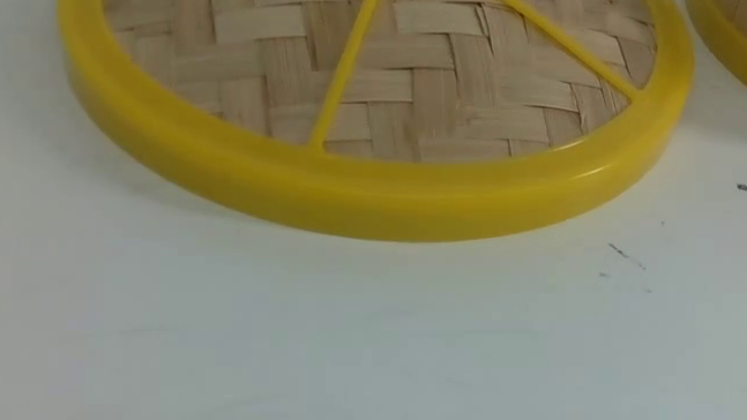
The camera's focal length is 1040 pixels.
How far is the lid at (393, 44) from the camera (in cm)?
36.6
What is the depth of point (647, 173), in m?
0.354
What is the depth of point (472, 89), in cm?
32.9
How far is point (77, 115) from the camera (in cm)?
33.0
